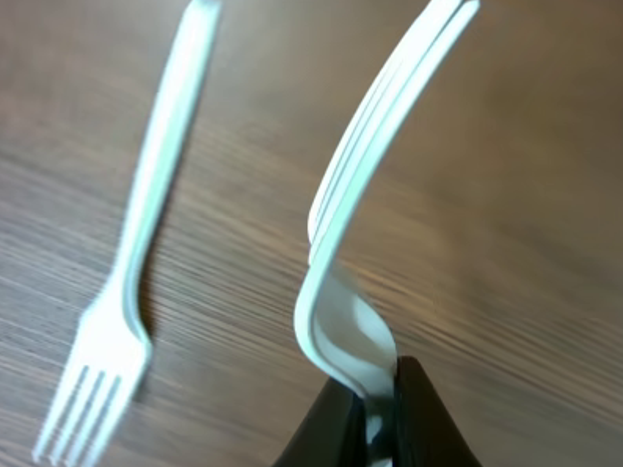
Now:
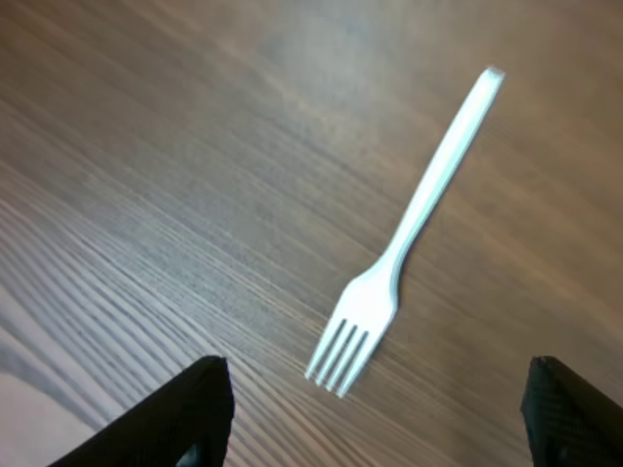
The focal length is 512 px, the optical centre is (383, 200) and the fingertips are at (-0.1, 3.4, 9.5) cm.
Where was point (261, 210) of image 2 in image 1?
out of view
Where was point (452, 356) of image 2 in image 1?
[233, 380]
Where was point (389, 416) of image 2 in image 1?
[178, 464]
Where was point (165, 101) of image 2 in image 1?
out of view
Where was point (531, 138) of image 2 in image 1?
[275, 87]
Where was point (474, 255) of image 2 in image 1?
[233, 254]
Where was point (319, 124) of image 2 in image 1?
out of view
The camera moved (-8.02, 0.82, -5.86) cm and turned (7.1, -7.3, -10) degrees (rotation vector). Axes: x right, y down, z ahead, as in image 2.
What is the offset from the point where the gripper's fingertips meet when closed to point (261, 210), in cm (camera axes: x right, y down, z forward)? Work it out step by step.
In image 1: out of view, so can't triangulate
Depth by eye: about 26.4 cm
Right of the camera = (x - centre x) * depth / focal length = (261 - 383) * 26.4 / 512 = -6.3 cm
Down from the camera = (y - centre y) * depth / focal length = (210 - 200) * 26.4 / 512 = 0.5 cm
From the fingertips = (right, down, depth) - fingertips = (-6.3, 0.5, 26.4) - (-0.1, 3.4, 9.5) = (-6.2, -2.9, 16.9) cm
Between the fingers? no
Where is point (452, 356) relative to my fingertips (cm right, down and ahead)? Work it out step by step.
In image 1: (233, 380)
Lens distortion: small
Corrected for the turn = (233, 380) rotated by (-7.1, 7.3, 10) degrees = (261, 423)
Disparity in x = 261 - 452 = -191 px
Pixels from centre = 261 - 383 = -122 px
Depth = (focal length * move right - pixels from centre * move ahead) / disparity = (512 * (-8.02) - (-122) * (-5.86)) / (-191) = (-4106.24 - 714.92) / (-191) = -4821.16 / (-191) = 25.2 cm
Right of the camera = (x - centre x) * depth / focal length = (452 - 383) * 25.2 / 512 = 3.4 cm
Down from the camera = (y - centre y) * depth / focal length = (356 - 200) * 25.2 / 512 = 7.7 cm
From the fingertips = (right, down, depth) - fingertips = (3.4, 7.7, 25.2) - (-0.1, 3.4, 9.5) = (3.5, 4.3, 15.7) cm
Between the fingers? no
